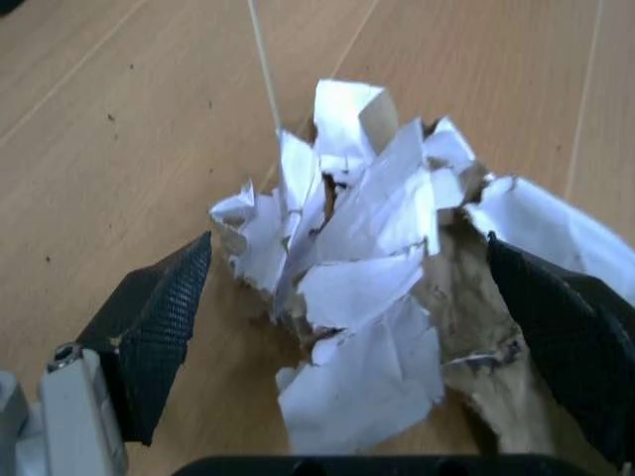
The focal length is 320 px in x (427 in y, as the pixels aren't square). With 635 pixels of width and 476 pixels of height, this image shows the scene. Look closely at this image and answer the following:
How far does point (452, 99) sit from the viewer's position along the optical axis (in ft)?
0.656

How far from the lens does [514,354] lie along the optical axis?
0.133 metres

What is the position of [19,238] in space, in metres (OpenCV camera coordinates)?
(-0.151, 0.000, 0.161)

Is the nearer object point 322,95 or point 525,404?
point 525,404

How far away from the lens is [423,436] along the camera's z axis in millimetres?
134

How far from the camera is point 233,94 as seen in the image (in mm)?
198

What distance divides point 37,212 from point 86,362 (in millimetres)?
144

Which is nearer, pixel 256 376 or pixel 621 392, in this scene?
pixel 621 392

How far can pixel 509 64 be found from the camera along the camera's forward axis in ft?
0.698

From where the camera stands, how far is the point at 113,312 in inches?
3.10

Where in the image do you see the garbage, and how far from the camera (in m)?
(357, 247), 0.126 m

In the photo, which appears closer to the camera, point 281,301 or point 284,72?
point 281,301

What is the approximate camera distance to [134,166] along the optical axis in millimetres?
178

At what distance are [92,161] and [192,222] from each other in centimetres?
6.9

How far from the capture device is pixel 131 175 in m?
0.176

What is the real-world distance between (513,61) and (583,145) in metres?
0.060

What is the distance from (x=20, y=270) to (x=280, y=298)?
0.448 ft

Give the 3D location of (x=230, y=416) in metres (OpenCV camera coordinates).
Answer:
(-0.035, 0.056, 0.134)
